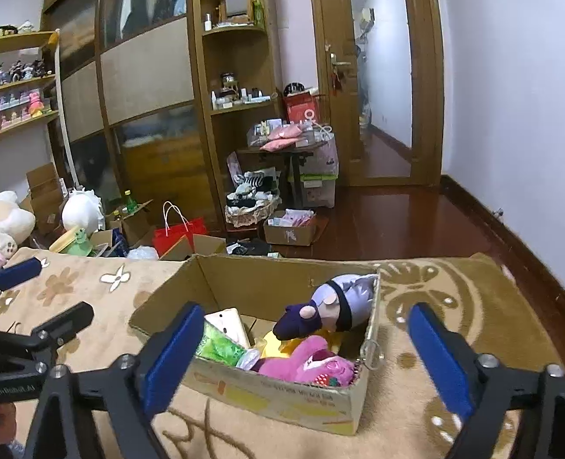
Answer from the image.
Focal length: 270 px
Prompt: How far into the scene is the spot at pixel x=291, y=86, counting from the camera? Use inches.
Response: ~61.7 in

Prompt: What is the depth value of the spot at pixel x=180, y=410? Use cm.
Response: ~25.5 cm

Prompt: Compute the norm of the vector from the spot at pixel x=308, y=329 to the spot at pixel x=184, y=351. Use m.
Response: ~0.171 m

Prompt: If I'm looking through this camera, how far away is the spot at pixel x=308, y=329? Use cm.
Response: ~23.9 cm

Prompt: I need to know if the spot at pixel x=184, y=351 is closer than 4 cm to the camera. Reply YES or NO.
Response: NO

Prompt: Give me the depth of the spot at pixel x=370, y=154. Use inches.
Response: ~76.0 in

